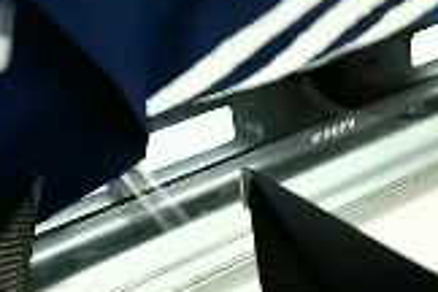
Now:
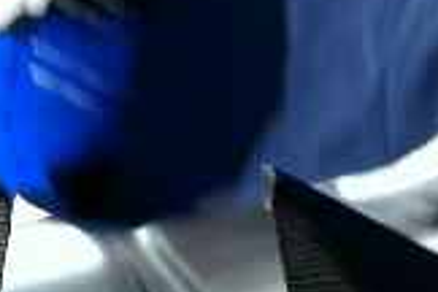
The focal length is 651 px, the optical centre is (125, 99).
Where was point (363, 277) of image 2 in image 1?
on the gripper
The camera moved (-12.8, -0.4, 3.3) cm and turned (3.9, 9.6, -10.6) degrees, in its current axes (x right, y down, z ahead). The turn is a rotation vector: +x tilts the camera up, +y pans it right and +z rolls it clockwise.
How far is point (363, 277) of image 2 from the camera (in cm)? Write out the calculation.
Match in image 1: it moves with the camera, so can't triangulate
Depth ≈ 7.9 cm
